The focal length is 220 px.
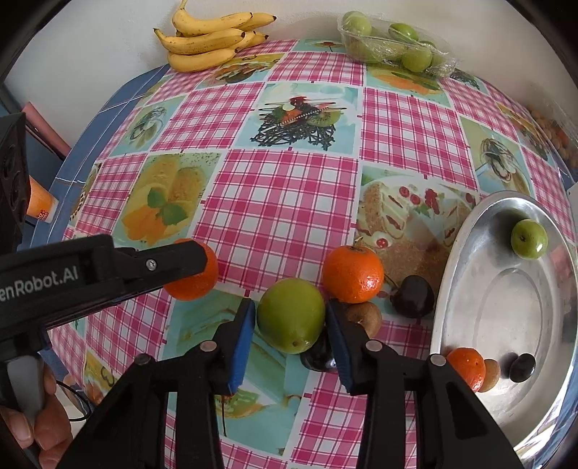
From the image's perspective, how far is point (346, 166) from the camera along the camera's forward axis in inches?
6.84

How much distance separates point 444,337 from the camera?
0.389 feet

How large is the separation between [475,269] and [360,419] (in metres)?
0.143

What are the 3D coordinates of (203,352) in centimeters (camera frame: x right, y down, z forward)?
(-3.2, 4.0, 7.4)

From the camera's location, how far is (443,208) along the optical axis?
0.150 m

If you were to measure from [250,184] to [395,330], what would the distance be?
16.1cm

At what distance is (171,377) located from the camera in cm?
6.3

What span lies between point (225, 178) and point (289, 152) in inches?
2.45

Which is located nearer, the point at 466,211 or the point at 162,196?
the point at 466,211

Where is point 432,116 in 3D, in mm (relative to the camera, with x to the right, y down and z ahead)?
(167, -152, 180)

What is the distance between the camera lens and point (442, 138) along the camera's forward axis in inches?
6.71

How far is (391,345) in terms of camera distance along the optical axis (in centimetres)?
12.8

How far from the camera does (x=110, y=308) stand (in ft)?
0.547

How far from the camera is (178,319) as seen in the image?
0.155 m

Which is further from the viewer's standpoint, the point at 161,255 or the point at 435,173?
the point at 435,173

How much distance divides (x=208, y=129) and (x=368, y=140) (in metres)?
0.174

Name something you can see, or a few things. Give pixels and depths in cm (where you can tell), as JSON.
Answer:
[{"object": "green fruit", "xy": [290, 315], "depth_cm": 10.1}, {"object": "metal tray", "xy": [505, 397]}]

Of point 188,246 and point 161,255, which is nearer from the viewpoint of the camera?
point 161,255
